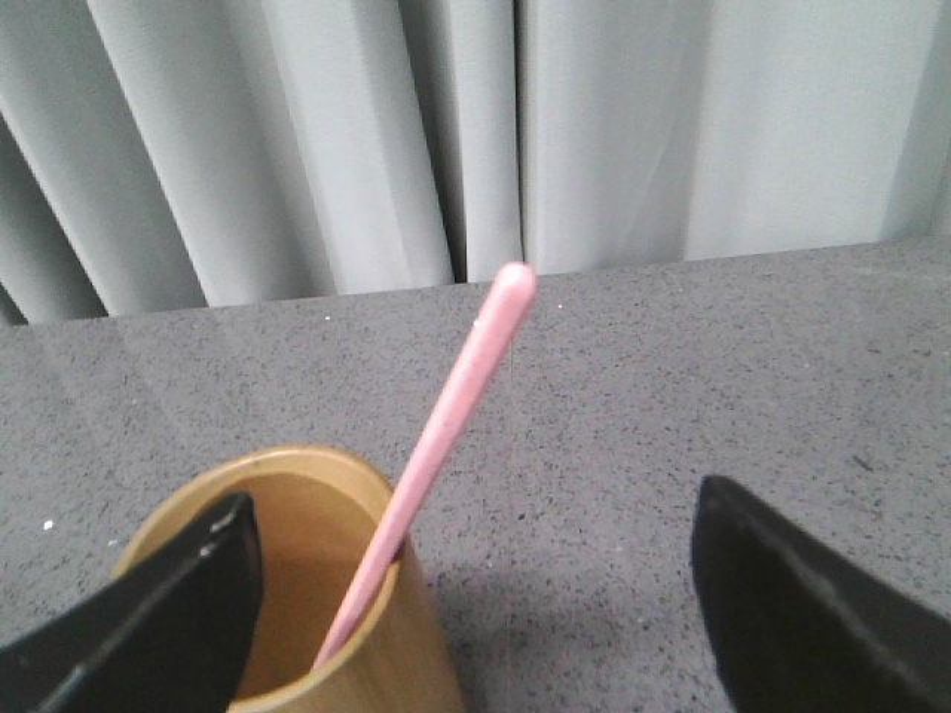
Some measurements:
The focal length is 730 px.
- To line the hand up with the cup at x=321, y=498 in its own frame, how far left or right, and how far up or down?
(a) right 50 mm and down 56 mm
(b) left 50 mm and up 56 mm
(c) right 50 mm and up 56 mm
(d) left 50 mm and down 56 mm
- d
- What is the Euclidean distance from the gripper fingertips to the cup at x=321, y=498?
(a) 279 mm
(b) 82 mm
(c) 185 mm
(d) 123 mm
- d
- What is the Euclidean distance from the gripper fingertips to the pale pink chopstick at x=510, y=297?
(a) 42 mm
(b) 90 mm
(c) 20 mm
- a
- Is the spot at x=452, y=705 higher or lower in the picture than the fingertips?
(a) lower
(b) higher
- a
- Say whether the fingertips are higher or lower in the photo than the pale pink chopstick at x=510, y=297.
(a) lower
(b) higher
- a
